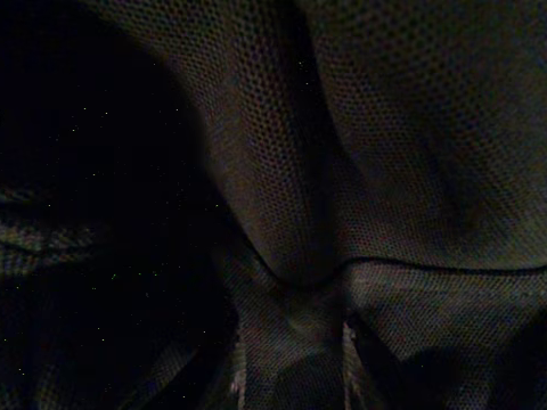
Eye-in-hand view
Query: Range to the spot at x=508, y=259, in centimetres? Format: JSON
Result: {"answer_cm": 7.9}
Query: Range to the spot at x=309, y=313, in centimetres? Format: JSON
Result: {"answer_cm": 9.3}
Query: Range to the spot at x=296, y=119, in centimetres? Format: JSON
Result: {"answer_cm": 7.0}
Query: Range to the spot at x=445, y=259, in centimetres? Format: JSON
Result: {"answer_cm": 8.2}
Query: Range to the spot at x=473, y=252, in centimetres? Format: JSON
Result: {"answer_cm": 7.9}
